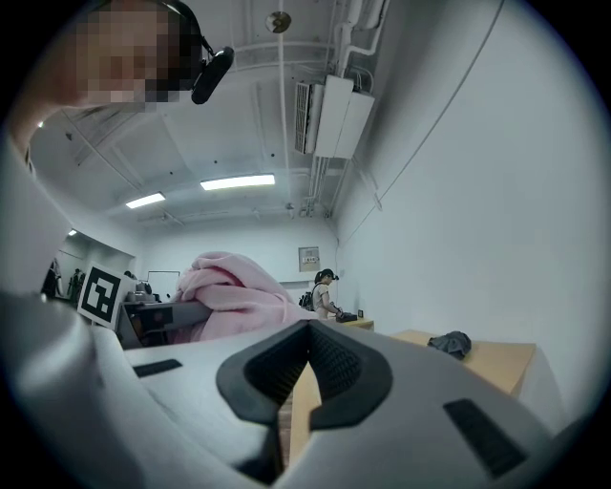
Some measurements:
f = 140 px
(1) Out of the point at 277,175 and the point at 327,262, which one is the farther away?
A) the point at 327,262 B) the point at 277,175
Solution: A) the point at 327,262
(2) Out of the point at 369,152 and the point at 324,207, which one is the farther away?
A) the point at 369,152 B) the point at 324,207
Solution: B) the point at 324,207
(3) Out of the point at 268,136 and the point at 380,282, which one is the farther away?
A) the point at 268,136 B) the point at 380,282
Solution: A) the point at 268,136
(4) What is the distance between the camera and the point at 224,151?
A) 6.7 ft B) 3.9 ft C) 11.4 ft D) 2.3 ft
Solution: A) 6.7 ft
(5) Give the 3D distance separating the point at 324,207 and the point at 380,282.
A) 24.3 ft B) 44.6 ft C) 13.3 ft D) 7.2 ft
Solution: D) 7.2 ft
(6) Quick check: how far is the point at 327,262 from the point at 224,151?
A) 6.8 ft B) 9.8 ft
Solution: B) 9.8 ft
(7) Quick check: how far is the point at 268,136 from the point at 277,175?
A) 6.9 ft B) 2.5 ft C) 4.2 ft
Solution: B) 2.5 ft
